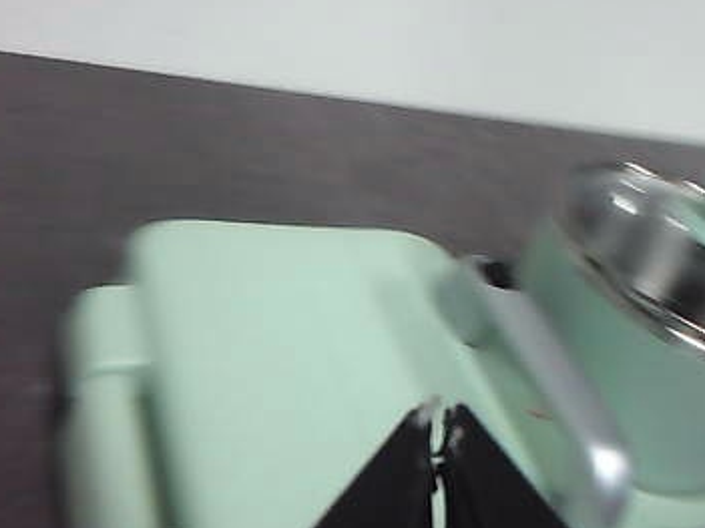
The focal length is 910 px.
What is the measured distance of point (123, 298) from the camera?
0.39m

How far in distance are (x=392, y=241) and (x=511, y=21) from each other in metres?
0.41

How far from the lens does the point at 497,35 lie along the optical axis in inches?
31.86

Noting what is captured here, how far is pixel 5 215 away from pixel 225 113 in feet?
0.72

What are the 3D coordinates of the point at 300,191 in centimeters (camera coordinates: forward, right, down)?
(65.3, -3.7, -5.2)

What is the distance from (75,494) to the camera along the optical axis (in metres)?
0.35

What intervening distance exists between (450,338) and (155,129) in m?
0.33

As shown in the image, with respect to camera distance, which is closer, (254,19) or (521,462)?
(521,462)

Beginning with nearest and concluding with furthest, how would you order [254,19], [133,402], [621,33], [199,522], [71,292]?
[199,522] → [133,402] → [71,292] → [254,19] → [621,33]

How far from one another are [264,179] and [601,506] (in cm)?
38.3

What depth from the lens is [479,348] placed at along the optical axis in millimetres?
413

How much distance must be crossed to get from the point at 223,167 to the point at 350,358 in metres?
0.29

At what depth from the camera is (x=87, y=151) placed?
0.61 m

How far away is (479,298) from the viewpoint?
0.40 metres

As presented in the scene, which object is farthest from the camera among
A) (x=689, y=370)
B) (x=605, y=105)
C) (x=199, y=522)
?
(x=605, y=105)

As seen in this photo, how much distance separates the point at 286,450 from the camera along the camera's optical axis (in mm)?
340

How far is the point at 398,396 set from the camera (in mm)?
380

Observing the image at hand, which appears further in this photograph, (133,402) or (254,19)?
(254,19)

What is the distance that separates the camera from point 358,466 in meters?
0.34

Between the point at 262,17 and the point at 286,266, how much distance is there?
36.1 centimetres

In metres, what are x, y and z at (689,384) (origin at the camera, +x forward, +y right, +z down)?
(0.388, 0.146, 0.053)

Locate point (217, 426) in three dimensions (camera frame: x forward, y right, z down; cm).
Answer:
(34.0, -4.8, 5.9)

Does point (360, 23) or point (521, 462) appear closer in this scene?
point (521, 462)
